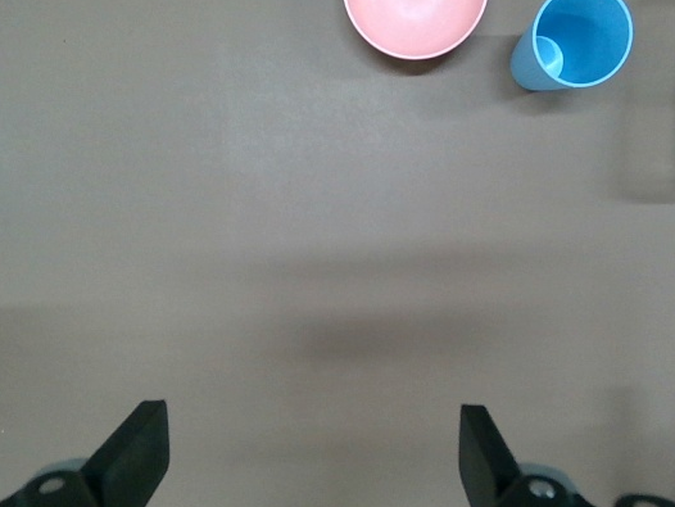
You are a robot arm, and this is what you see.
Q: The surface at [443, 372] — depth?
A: around 558 mm
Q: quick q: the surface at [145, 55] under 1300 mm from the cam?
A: yes
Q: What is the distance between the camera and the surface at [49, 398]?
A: around 580 mm
